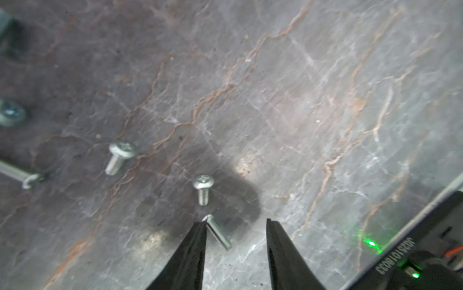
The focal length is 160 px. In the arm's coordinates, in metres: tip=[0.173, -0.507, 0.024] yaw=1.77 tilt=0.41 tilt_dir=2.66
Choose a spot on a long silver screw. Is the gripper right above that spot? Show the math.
Long silver screw: at (217, 232)
Going straight down, the gripper lands at: (229, 222)
Gap right in the picture: about -0.008 m
Gap up in the picture: about -0.004 m
Picture right, in the arm's axes = (cos(yaw), sin(yaw)) = (cos(1.77), sin(1.77)) = (-0.198, 0.980)
Picture up, in the arm's axes = (-sin(yaw), cos(yaw)) = (-0.980, -0.198)
Move = gap right * picture right + gap up * picture up = -0.008 * (-0.198, 0.980) + (-0.004) * (-0.980, -0.198) = (0.006, -0.007) m
Target = tip + move = (0.173, -0.507) + (0.006, -0.007) = (0.179, -0.514) m
Length of the move = sqrt(0.006^2 + (-0.007)^2) = 0.009 m
Lined up (within 0.02 m)? 0.009 < 0.02, so yes
